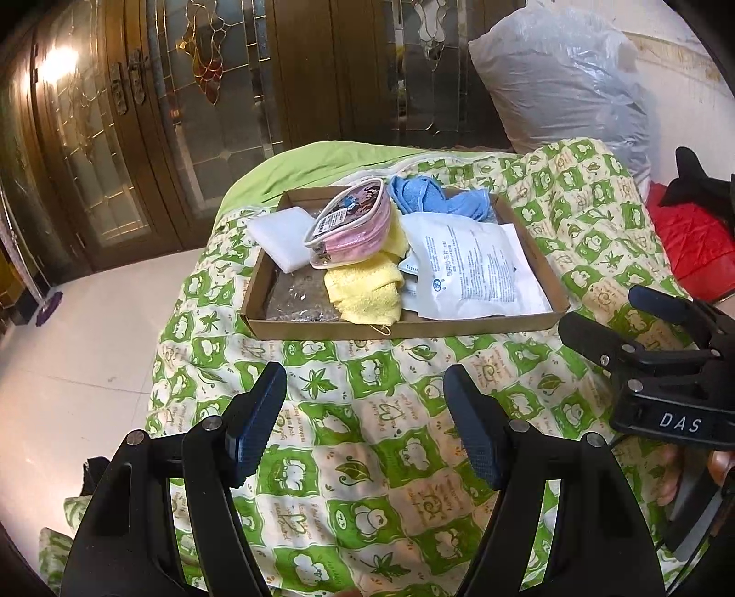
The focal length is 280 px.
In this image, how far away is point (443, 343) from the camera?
24.3 centimetres

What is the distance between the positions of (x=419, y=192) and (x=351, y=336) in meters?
0.162

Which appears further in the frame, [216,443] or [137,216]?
[137,216]

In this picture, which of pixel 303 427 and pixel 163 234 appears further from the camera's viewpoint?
pixel 163 234

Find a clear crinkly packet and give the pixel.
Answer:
(296, 299)

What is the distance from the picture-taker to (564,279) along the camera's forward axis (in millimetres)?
259

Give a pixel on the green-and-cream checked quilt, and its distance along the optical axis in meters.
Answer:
(368, 441), 0.183 meters

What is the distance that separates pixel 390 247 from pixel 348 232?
0.054m

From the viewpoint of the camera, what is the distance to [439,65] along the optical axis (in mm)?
757

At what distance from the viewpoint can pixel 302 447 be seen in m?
0.176

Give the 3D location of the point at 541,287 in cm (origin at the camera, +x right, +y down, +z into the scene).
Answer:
(19.2, -1.4, 26.2)

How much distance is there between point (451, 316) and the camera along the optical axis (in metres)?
0.232

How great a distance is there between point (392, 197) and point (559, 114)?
41.6 cm

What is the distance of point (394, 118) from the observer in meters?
0.910

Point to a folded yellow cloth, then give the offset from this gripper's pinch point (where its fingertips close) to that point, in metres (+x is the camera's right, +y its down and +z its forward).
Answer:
[365,292], offset (0.002, -0.041, 0.090)

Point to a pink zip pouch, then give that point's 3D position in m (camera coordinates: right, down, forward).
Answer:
[353, 231], at (-0.007, -0.050, 0.201)

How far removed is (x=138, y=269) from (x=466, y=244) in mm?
1562

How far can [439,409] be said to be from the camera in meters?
0.196

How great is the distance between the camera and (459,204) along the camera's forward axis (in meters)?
0.278

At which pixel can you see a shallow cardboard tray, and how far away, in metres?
(404, 327), 0.229 metres

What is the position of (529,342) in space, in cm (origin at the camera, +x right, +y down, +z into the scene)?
(15.8, 4.0, 23.4)

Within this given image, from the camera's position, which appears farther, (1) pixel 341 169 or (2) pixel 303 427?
(1) pixel 341 169

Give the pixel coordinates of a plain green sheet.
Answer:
(322, 161)
